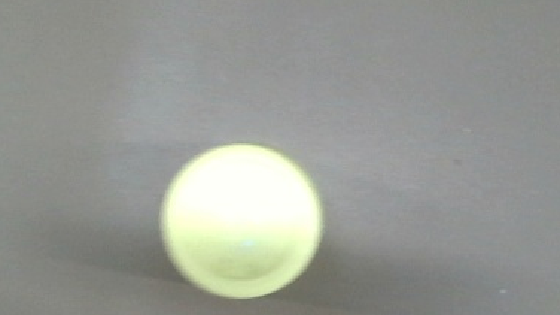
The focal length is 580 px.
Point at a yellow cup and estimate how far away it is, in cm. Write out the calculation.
Pixel: (242, 223)
Edge pixels: (160, 220), (323, 220)
Span in pixels = 323 − 160 = 163 px
Actual span ≈ 6.0 cm
Depth = focal length × actual span / span in pixels = 580 × 6.0 / 163 = 21.3 cm
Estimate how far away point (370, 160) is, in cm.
28.7
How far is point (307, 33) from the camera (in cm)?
28.6
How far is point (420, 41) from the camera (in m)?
0.285
